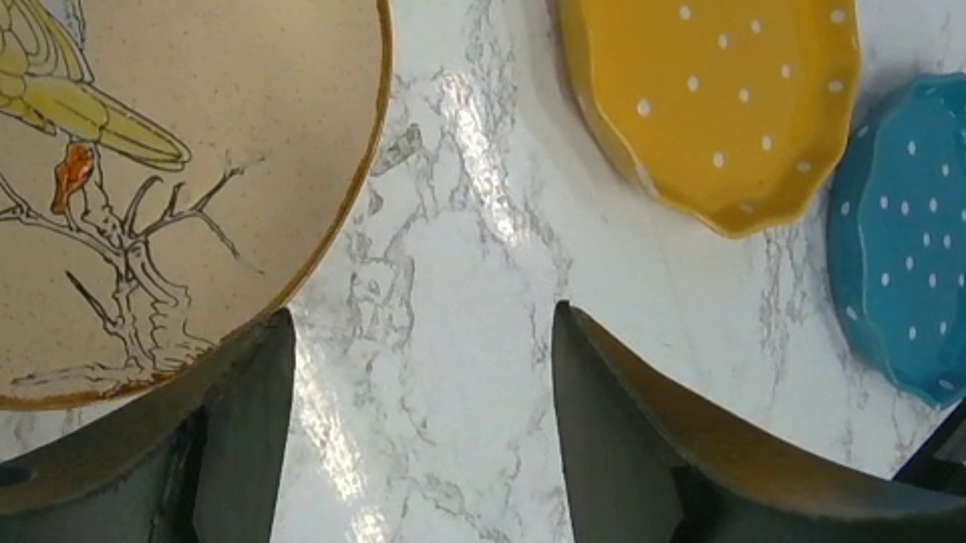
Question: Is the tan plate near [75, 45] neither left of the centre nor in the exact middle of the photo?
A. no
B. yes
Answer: A

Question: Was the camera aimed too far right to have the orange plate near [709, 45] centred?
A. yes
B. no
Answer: B

